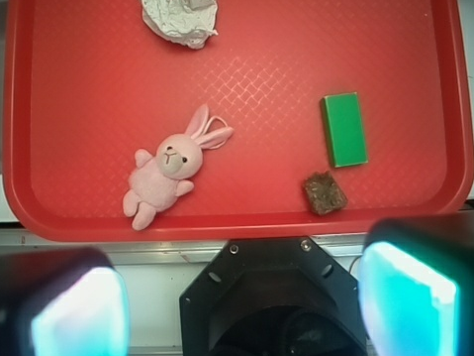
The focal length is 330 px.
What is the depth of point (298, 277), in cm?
25.6
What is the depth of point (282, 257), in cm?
26.9
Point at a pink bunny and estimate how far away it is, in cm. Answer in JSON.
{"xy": [171, 167], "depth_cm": 25.6}
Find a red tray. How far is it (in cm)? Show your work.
Pixel: (243, 224)
Endpoints: (5, 75), (466, 75)
Size in the image = 466 - 5 = 461 px
Physical size ≈ 41.2 cm
Distance = focal length × physical size / size in the image = 330 × 41.2 / 461 = 29.5 cm
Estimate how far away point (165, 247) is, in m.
0.28
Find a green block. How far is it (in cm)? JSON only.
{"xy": [343, 130], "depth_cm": 27.8}
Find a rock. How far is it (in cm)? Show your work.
Pixel: (324, 192)
Endpoints: (316, 172), (331, 212)
Size in the image = √((331 - 316)² + (212 - 172)²) = 43 px
Physical size ≈ 3.6 cm
Distance = focal length × physical size / size in the image = 330 × 3.6 / 43 = 27.6 cm
